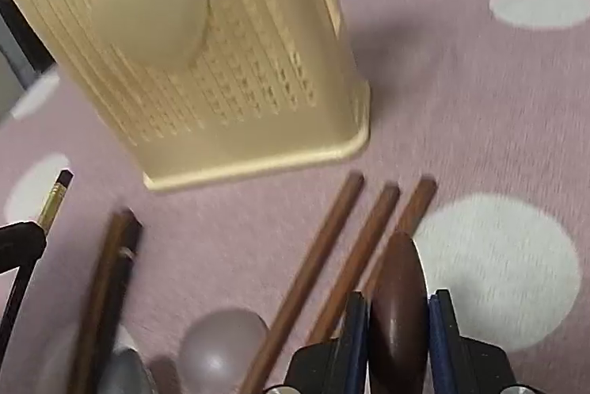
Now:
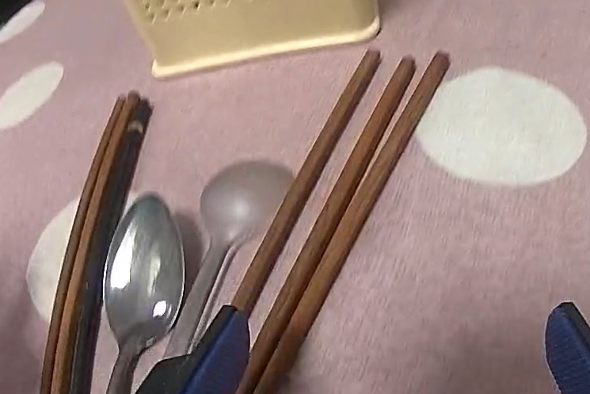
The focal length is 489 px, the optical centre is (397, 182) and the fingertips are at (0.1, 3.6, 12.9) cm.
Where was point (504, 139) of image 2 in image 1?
[485, 293]
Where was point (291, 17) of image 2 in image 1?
[269, 136]
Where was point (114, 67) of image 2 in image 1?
[113, 170]
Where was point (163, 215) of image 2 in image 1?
[140, 370]
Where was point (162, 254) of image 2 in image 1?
out of view
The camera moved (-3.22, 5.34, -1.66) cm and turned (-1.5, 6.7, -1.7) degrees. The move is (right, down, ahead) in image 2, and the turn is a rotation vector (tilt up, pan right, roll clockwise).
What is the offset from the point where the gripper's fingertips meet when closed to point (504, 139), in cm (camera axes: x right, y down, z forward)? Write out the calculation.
In image 1: (485, 293)
Lens distortion: small
With the camera's turn undone = (485, 293) rotated by (1.5, -6.7, 1.7) degrees = (424, 280)
Disparity in y = 280 - 139 = 141 px
Pixels from centre = 280 - 182 = 98 px
Depth = (focal length * move down - pixels from centre * move ahead) / disparity = (489 * 5.34 - 98 * (-1.66)) / 141 = (2611.26 - (-162.68)) / 141 = 2773.94 / 141 = 19.7 cm
Right of the camera = (x - centre x) * depth / focal length = (504 - 397) * 19.7 / 489 = 4.3 cm
Down from the camera = (y - centre y) * depth / focal length = (139 - 182) * 19.7 / 489 = -1.7 cm
From the fingertips = (right, down, depth) - fingertips = (4.3, -1.7, 19.7) - (0.1, 3.6, 12.9) = (4.2, -5.3, 6.8) cm
Between the fingers? no
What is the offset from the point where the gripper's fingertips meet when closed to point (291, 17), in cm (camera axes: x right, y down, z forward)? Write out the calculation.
In image 1: (269, 136)
Lens distortion: too large to triangulate
Depth ~ 23.4 cm
Right of the camera ~ -5.4 cm
Down from the camera ~ -8.4 cm
From the fingertips = (right, down, depth) - fingertips = (-5.4, -8.4, 23.4) - (0.1, 3.6, 12.9) = (-5.5, -12.0, 10.5) cm
Between the fingers? no
